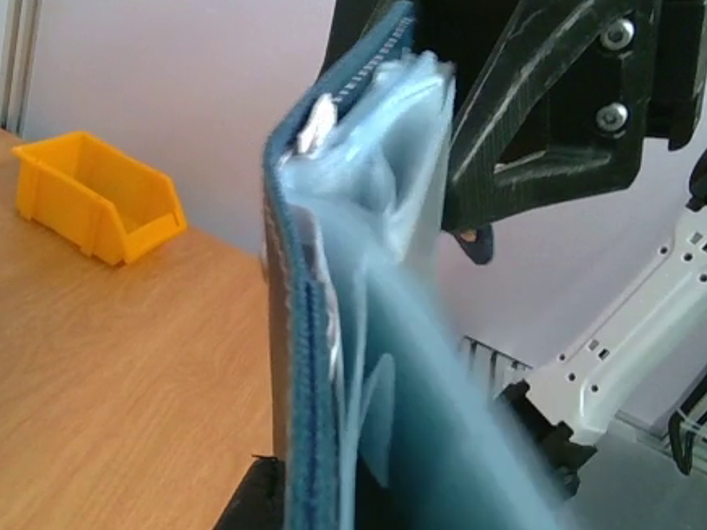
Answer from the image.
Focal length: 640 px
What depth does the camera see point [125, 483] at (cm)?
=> 48.2
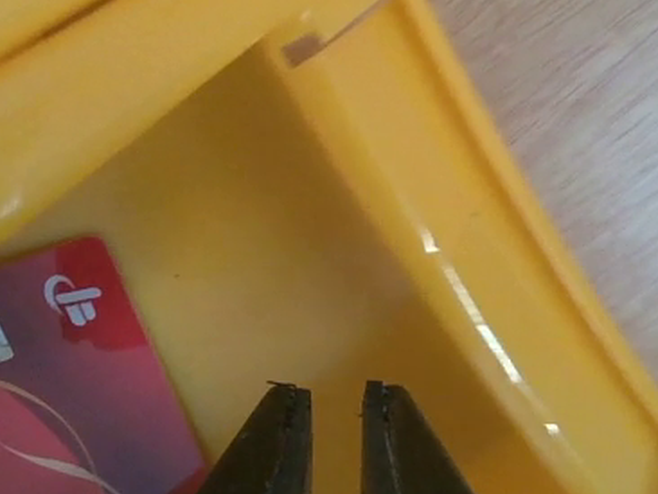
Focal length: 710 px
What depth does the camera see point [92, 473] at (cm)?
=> 14.3
